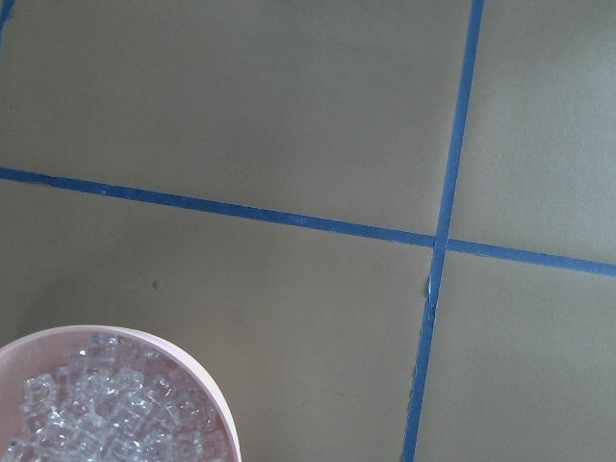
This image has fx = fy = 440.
the surface at column 531, row 103 distance from lens:
39.0 centimeters
the surface at column 2, row 310 depth:
37.6 centimeters
range to the surface at column 468, row 420:
38.0 centimeters
estimated depth of the surface at column 428, row 161:
38.7 centimeters
